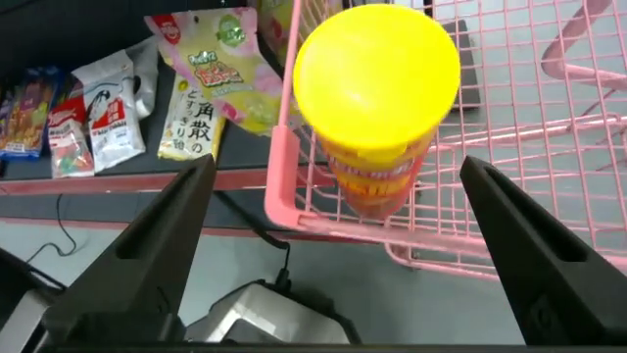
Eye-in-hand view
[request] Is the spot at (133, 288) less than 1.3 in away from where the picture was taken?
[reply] No
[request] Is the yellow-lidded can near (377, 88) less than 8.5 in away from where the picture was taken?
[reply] Yes
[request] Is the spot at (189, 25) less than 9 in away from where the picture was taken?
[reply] No
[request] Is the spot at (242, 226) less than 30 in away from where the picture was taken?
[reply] No
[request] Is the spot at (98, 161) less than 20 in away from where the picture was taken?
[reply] No
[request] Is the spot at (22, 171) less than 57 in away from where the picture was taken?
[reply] Yes
